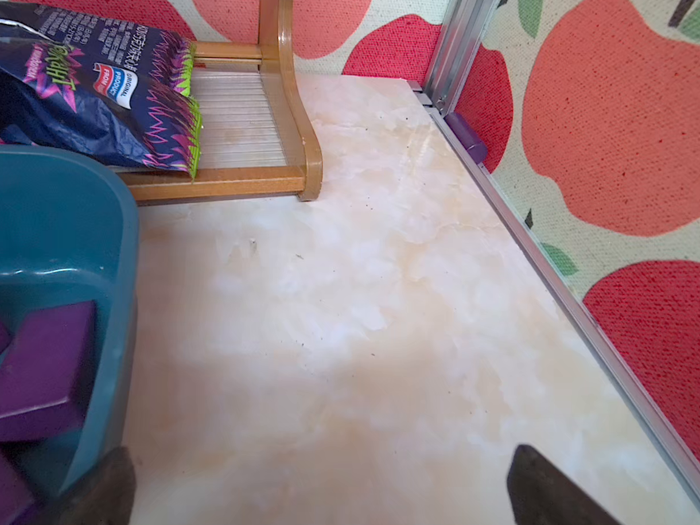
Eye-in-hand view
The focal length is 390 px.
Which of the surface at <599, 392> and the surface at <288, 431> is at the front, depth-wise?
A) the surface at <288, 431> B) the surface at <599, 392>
A

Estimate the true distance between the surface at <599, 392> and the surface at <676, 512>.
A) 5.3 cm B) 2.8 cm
A

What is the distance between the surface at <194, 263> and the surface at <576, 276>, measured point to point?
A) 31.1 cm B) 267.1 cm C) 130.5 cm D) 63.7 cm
A

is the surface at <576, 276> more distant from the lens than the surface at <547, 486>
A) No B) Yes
B

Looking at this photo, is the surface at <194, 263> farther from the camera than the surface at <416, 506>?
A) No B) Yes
B

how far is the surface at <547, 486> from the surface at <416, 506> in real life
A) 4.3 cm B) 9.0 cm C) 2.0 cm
B

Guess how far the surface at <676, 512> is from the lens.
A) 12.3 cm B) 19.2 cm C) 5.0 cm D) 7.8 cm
B

